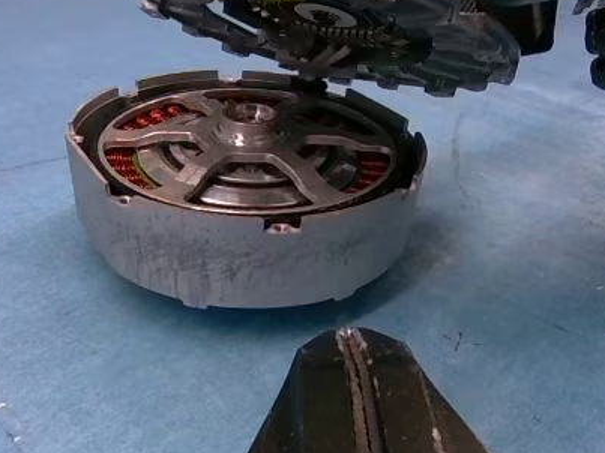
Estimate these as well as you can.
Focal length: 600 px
Query: Range to the spoked rotor seen at (248, 146)? Round it.
Result: 0.14 meters
Query: I need to know which is nearer the camera, the lid seen at (322, 17) or point (553, 165).
Result: the lid seen at (322, 17)
Query: Camera distance of the motor housing seen at (233, 243)? Round it.
Result: 0.13 meters
Query: What's the camera's distance to point (27, 231)? Round it.
Result: 0.17 meters
